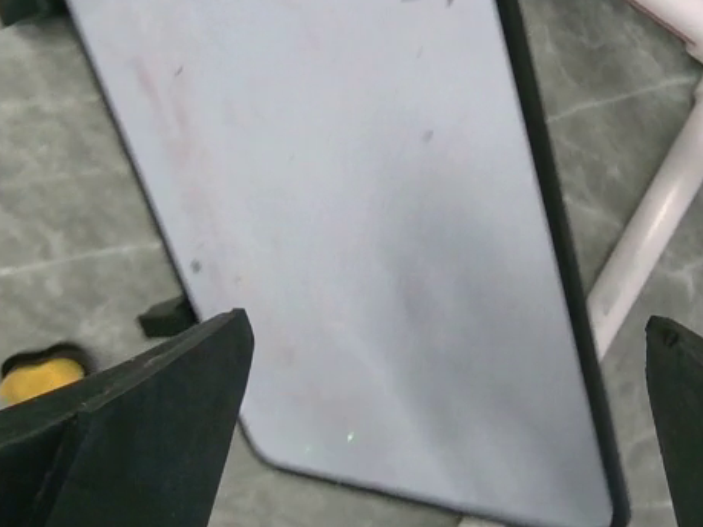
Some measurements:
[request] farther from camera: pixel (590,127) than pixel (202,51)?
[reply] yes
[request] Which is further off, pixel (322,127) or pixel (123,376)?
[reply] pixel (322,127)
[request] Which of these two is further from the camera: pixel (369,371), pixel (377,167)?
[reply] pixel (369,371)
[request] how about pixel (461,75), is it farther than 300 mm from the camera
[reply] no
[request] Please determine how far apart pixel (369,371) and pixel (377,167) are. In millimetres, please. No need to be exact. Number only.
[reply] 91
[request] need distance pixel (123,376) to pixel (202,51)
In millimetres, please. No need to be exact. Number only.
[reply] 177
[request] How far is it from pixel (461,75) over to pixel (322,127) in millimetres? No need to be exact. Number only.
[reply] 62
